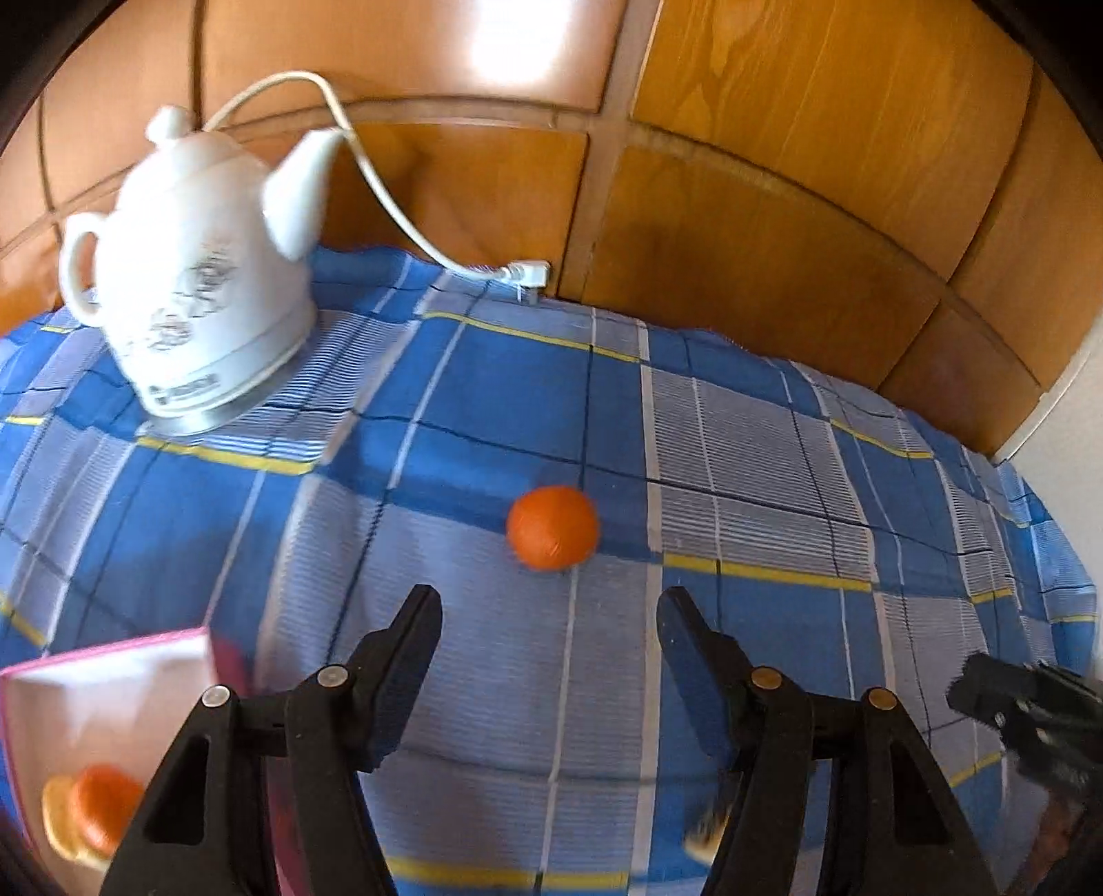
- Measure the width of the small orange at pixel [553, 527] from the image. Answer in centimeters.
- About 3.8 centimeters
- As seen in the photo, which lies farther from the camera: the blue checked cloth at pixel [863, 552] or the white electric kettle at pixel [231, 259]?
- The blue checked cloth
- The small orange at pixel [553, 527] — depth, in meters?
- About 0.169 meters
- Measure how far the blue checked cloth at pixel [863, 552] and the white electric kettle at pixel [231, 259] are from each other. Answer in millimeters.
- About 422 millimeters
